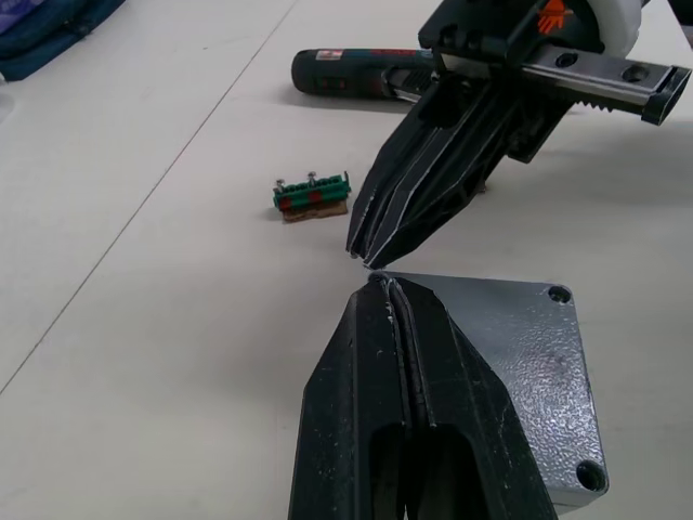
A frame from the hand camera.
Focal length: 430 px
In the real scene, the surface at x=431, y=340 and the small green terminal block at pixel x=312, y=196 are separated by 7.8 inches, point to point.
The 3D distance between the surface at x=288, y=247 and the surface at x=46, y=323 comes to 5.5 inches.
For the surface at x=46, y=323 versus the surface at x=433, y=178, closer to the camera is the surface at x=433, y=178.
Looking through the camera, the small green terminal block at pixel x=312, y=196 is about 10.1 inches away.
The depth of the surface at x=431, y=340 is 2.7 inches.
